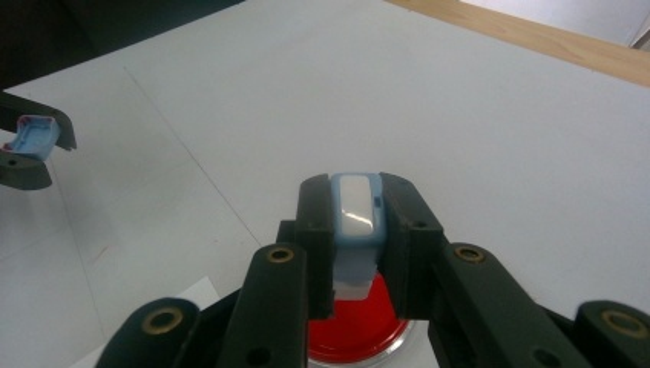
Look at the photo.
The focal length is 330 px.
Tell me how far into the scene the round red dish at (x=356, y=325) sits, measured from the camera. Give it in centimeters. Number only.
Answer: 15.1
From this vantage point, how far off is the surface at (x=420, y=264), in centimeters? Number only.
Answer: 7.4
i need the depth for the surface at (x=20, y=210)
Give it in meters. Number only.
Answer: 0.240
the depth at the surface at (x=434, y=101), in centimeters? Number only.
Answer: 27.1
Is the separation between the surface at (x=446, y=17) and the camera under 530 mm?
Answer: Yes
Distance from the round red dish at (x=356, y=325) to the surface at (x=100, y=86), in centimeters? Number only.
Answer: 35.4
